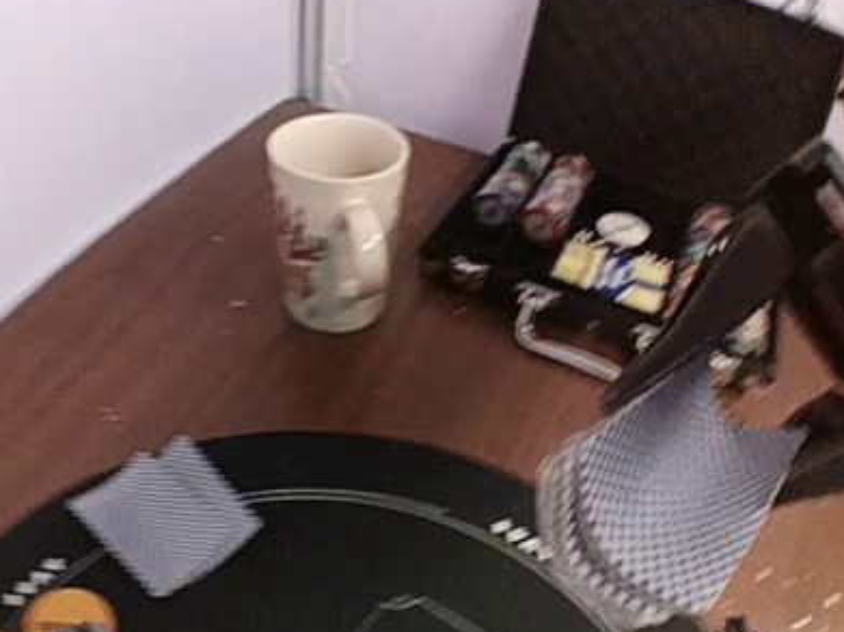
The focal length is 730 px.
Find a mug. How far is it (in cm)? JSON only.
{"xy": [348, 240], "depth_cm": 46.4}
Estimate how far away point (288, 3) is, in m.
0.77
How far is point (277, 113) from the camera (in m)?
0.79
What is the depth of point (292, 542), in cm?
40.0
